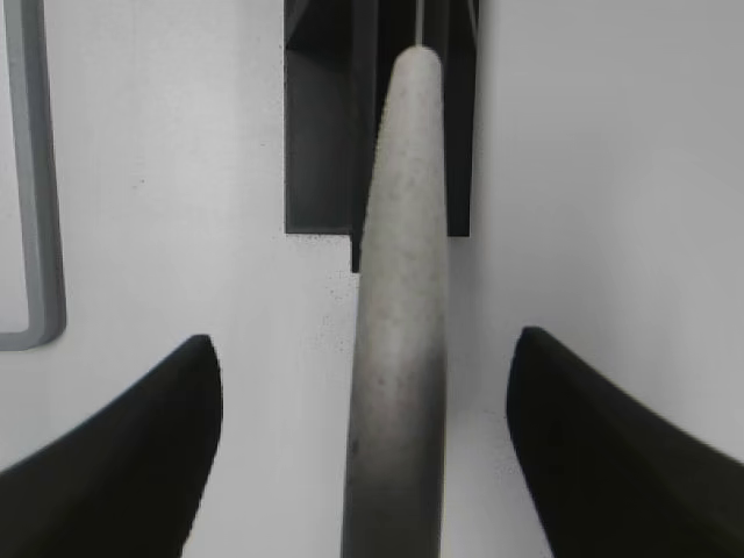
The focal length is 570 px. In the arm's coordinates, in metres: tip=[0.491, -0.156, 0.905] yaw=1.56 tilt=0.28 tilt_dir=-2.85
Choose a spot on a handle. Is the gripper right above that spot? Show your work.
Handle: pixel (401, 290)
Spot straight below the gripper: (368, 377)
Gap right in the picture ≈ 0.007 m
Gap up in the picture ≈ 0.023 m
Picture right, in the arm's axes = (cos(yaw), sin(yaw)) = (cos(1.56), sin(1.56)) = (0.011, 1.000)
Picture up, in the arm's axes = (-sin(yaw), cos(yaw)) = (-1.000, 0.011)
Move = gap right × picture right + gap up × picture up = 0.007 × (0.011, 1.000) + 0.023 × (-1.000, 0.011) = (-0.023, 0.007) m
Target = tip + move = (0.491, -0.156) + (-0.023, 0.007) = (0.468, -0.149) m
Length of the move = √((-0.023)² + 0.007²) = 0.024 m
Lined up (within 0.02 m)? 0.024 ≥ 0.02, so no
